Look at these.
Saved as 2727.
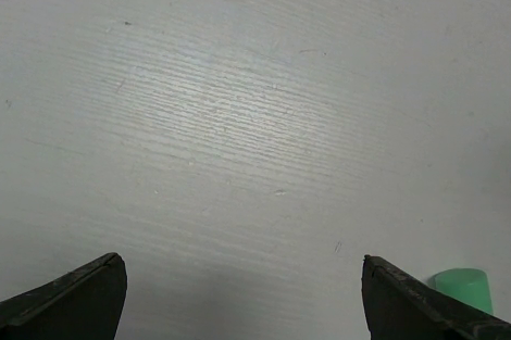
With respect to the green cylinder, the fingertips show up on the left side of the frame.
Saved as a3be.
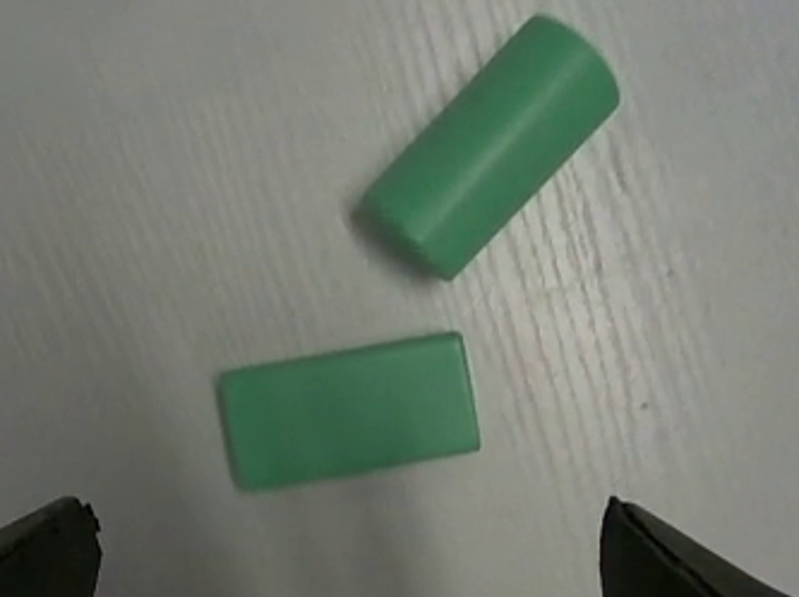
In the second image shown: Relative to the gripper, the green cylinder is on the right.
